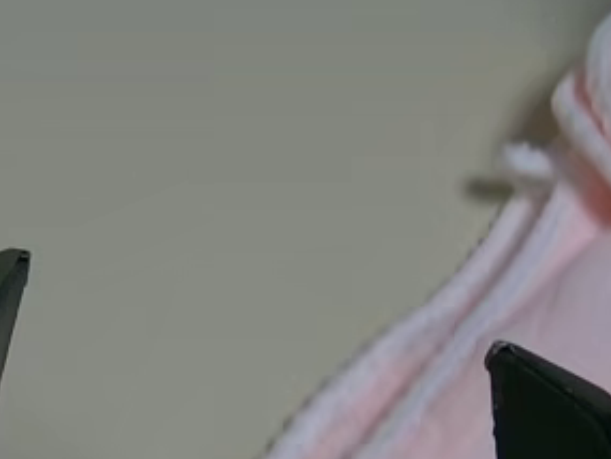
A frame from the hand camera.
Query: What's the camera depth reading for the spot at pixel [129, 442], in millimetres? A rough figure will do.
Result: 256 millimetres
Query: Is the camera more than 200 millimetres away from the spot at pixel [472, 3]? Return a boolean.
Result: true
Query: Is it more than 600 millimetres from the camera to the spot at pixel [419, 267]? Return a boolean.
Result: false
Query: Camera-to-spot at pixel [202, 352] range, in millimetres? A rough figure will do.
Result: 280 millimetres
Query: In this picture, how far from the camera is the spot at pixel [140, 189], in millimetres? A rough figure will do.
Result: 324 millimetres
Query: What's the range from the camera to the spot at pixel [571, 161], in millimetres? A rough figure will do.
Result: 346 millimetres
Query: Please tell me the depth of the spot at pixel [348, 226] as seen from the camera. [millimetres] A rough figure will do.
Result: 321 millimetres
